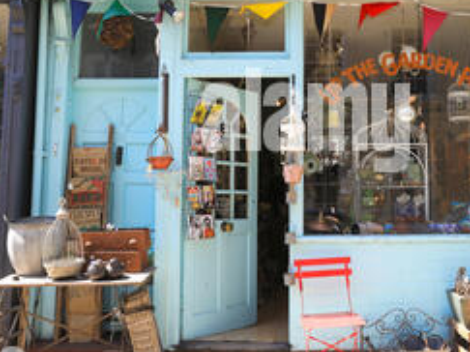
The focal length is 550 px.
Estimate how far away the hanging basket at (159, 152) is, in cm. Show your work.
Edge pixels: (157, 129), (166, 170)
Actual span: about 38.9 cm
Span in pixels = sqrt((166 - 157)^2 + (170 - 129)^2) = 42 px
Distance = focal length * actual span / span in pixels = 550 * 38.9 / 42 = 509.4 cm
